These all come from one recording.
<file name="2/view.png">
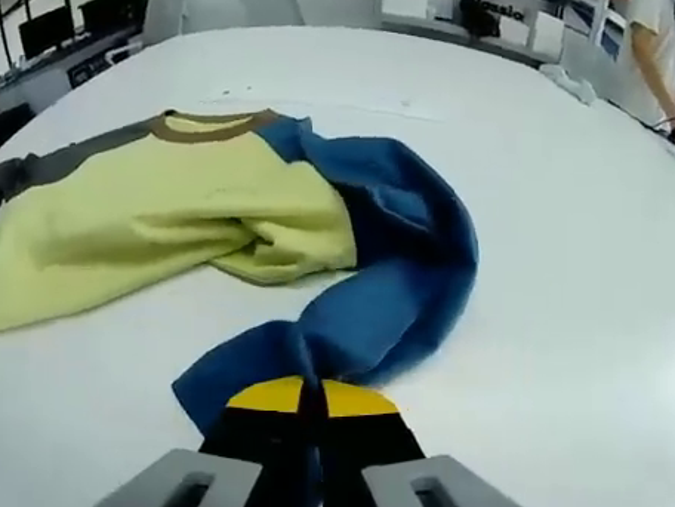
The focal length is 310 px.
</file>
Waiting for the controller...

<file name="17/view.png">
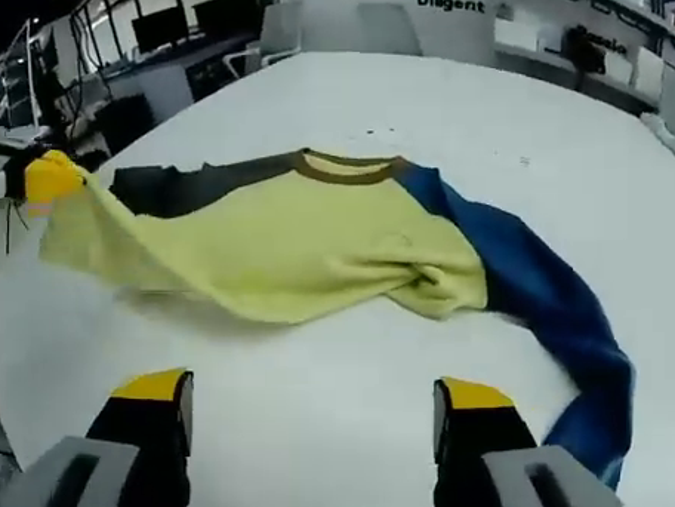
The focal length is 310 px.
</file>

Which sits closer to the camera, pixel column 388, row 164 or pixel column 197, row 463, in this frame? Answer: Pixel column 197, row 463
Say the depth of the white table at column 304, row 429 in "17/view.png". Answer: 17.2cm
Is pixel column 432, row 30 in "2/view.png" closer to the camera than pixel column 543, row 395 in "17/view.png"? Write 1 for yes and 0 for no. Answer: 0
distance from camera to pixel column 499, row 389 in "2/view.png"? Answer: 13.6cm
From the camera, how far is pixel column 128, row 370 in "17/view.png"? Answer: 19.7cm
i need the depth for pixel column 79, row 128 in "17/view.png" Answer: 276.7cm
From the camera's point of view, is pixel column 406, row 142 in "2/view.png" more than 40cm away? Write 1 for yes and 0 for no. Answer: 0
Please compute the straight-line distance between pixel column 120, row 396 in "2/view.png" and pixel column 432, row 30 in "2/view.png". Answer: 246.5cm
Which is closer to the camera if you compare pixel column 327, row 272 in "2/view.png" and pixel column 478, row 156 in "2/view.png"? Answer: Pixel column 327, row 272 in "2/view.png"
